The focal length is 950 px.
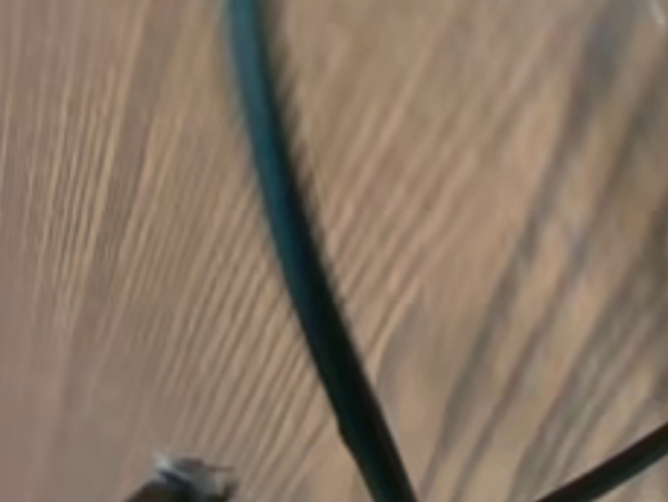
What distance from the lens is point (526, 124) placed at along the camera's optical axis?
0.170m

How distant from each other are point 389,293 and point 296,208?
3.0cm

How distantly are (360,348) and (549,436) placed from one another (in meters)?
0.052

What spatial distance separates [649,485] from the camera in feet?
0.611

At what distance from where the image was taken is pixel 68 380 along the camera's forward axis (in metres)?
0.342

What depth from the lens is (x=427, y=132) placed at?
18.7cm

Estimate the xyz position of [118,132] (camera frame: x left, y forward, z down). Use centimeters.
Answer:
(5.6, 26.1, -3.2)

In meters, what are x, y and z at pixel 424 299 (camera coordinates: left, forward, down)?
(-0.020, 0.207, 0.010)

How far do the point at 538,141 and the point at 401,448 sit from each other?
0.315ft

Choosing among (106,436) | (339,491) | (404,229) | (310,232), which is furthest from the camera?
(106,436)

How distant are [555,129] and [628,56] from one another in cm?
2.1

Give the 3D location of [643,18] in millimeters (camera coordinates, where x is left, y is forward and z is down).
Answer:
(-50, 146, -38)

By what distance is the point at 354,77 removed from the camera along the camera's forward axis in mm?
195

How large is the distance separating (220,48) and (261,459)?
0.399ft

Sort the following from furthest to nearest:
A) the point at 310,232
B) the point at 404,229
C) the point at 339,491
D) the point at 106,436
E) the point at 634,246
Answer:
the point at 106,436
the point at 339,491
the point at 310,232
the point at 404,229
the point at 634,246

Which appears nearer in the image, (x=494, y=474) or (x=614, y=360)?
(x=614, y=360)

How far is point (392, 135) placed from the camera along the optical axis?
0.194 meters

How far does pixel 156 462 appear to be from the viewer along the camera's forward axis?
32.4 centimetres

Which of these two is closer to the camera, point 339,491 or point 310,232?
point 310,232

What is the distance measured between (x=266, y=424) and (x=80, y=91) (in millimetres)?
103

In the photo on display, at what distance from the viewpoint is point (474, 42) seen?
0.171 metres

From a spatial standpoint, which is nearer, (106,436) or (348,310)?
(348,310)

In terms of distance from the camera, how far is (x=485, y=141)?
0.178m
